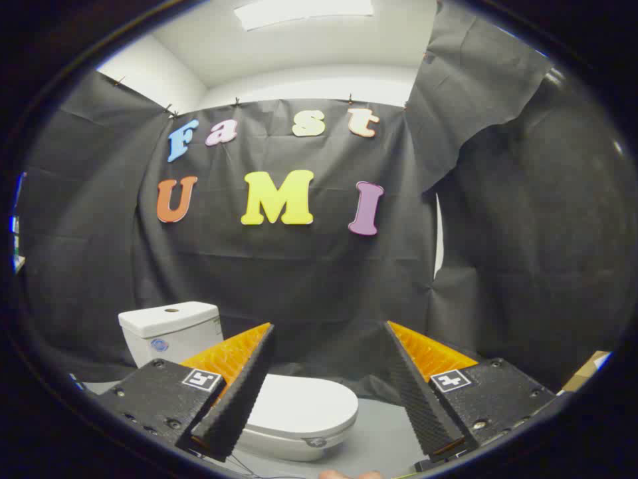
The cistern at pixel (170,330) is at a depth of 44.4 centimetres.
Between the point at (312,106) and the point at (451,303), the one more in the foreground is the point at (451,303).
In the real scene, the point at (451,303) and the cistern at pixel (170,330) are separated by 98.7 centimetres, point to point.
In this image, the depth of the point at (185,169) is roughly 114.0 centimetres.
